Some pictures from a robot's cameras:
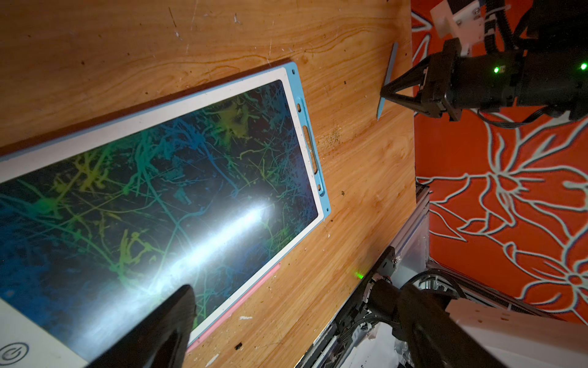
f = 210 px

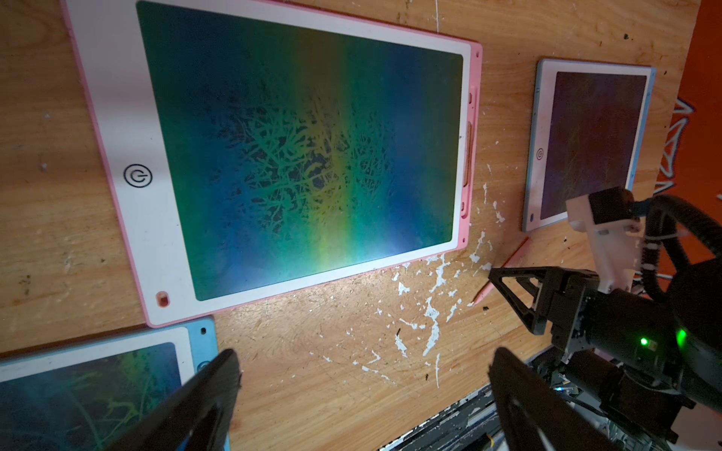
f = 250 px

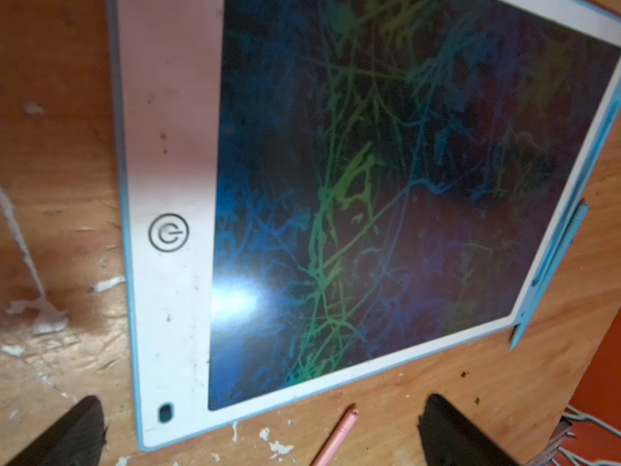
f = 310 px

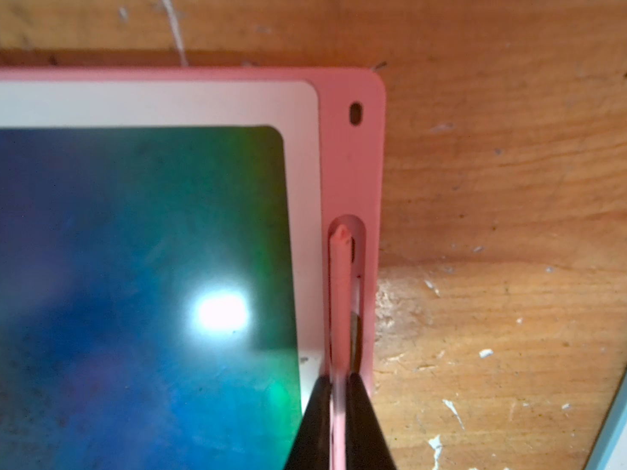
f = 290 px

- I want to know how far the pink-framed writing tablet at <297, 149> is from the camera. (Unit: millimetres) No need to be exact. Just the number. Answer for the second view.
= 183
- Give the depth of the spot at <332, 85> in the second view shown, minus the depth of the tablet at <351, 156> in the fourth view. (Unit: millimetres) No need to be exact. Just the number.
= 117
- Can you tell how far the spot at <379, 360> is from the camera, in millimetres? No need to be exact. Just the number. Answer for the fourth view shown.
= 100
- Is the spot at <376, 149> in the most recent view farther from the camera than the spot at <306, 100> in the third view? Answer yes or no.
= no
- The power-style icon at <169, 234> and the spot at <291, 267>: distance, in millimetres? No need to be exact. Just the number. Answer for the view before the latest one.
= 53
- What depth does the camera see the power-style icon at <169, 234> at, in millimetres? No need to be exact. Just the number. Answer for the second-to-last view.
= 98
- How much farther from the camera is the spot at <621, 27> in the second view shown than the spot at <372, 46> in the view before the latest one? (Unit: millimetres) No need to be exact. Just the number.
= 212
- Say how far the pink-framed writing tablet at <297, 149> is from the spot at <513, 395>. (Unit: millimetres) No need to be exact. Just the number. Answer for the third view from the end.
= 172
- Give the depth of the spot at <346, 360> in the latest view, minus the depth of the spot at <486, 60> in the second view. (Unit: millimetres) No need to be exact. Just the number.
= -157
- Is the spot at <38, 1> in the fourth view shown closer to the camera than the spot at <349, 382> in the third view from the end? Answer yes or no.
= yes
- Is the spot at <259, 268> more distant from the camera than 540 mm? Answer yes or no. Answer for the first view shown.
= no
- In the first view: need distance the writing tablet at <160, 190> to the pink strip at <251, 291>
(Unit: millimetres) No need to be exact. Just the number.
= 143
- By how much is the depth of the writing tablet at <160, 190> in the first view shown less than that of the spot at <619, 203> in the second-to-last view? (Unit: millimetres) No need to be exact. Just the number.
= 147
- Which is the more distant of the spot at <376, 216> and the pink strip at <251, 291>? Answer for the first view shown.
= spot at <376, 216>
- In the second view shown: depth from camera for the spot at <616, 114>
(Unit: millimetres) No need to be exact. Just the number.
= 363
